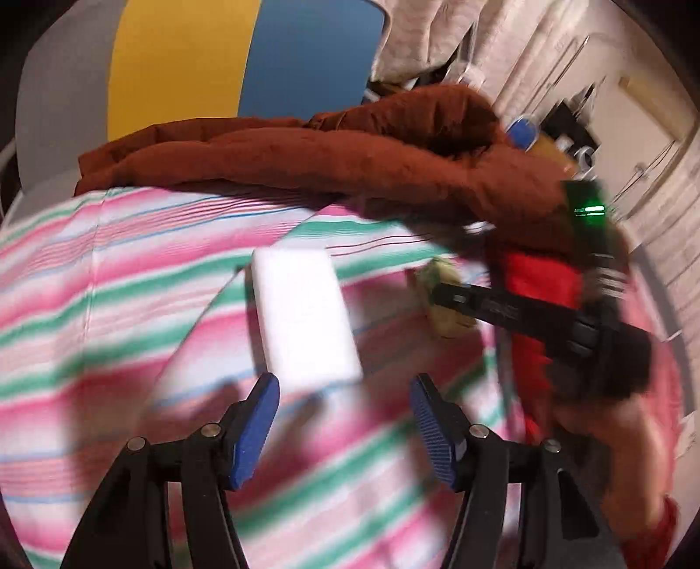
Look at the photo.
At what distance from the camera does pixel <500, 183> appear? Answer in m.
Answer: about 0.213 m
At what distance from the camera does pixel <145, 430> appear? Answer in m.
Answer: about 0.105 m
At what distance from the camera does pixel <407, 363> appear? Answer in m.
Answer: about 0.193 m
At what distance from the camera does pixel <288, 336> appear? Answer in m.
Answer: about 0.152 m
